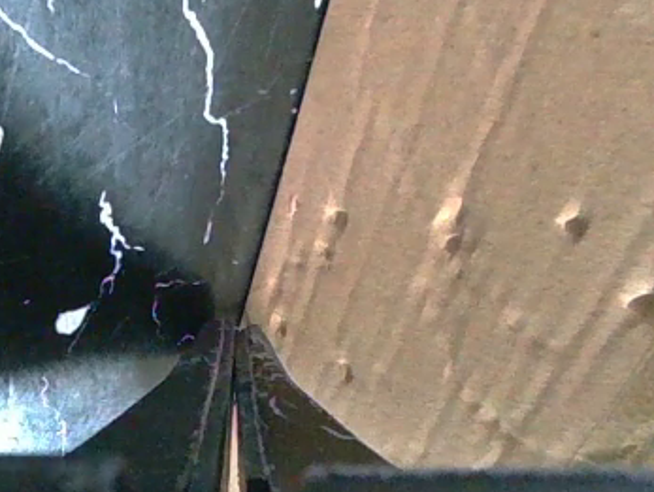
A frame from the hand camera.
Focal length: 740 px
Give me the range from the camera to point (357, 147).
About 0.121 m from the camera.
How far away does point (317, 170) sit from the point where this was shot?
Roughly 0.129 m.
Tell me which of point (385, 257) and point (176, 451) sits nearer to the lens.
Point (176, 451) is nearer the lens.
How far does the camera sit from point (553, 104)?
Maybe 0.099 m.
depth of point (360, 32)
Its depth is about 0.115 m.
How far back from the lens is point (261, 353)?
Somewhere near 0.122 m.
